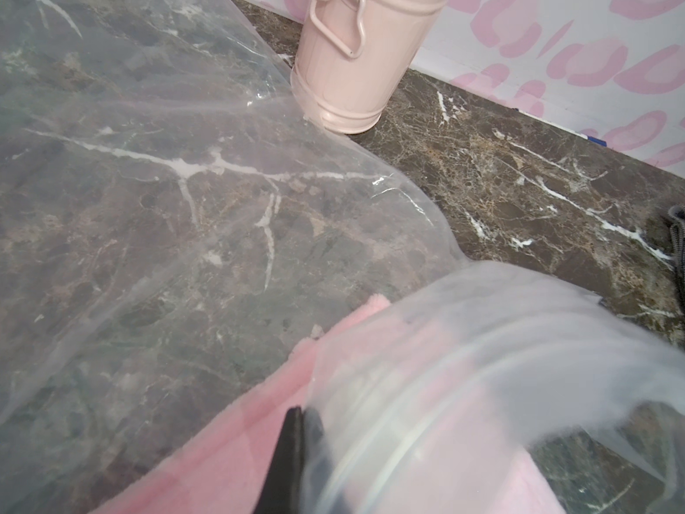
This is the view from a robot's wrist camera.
Give the depth of the ribbed pale-pink pot at pixel [352, 63] relative to the camera. (in centimetres) Roughly is fine. Reply in plain English. Answer: 21 cm.
Work out how far the surface at [404, 113] is from the camera's viewpoint. (in centimetres) Roughly is fine. Reply in plain English. Answer: Approximately 31 cm.
From this vantage point, how far off is the surface at [516, 93]? (in centimetres) Roughly is fine. Reply in plain English. Answer: Around 40 cm.
Tell me the distance from the viewpoint to the surface at [394, 85]. (in centimetres) Roughly is fine. Reply in plain English. Answer: Close to 25 cm.
